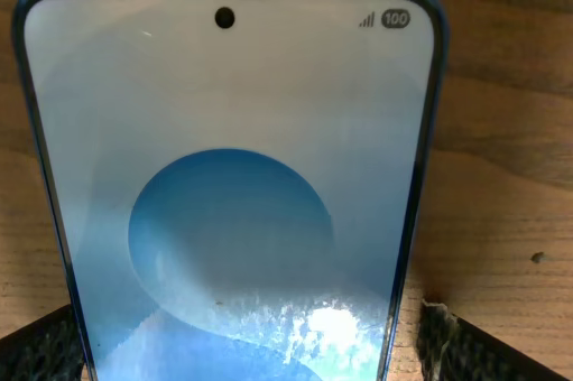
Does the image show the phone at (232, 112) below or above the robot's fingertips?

Above

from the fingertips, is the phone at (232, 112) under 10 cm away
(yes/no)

Yes

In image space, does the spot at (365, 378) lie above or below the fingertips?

Below

